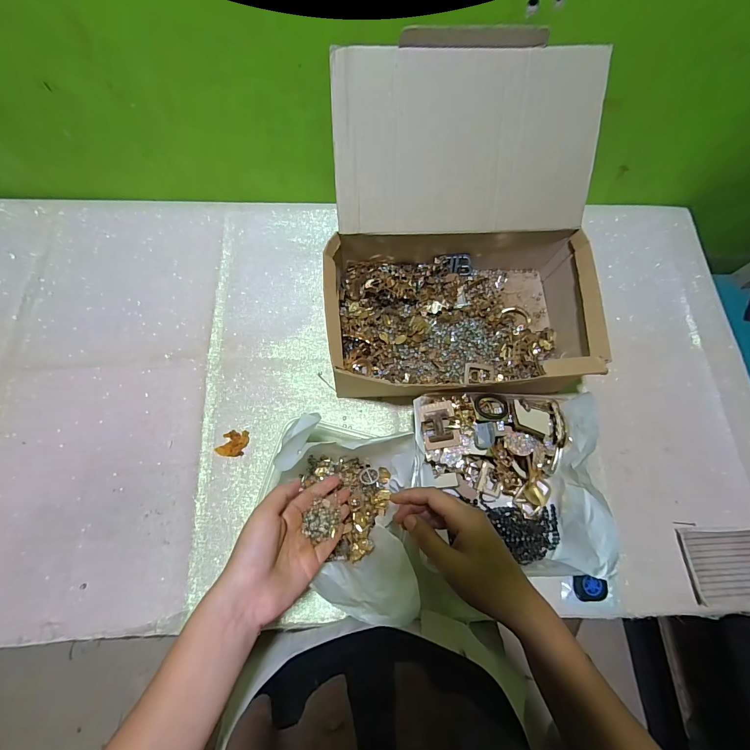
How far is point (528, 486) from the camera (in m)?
0.398
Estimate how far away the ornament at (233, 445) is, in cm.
47.9
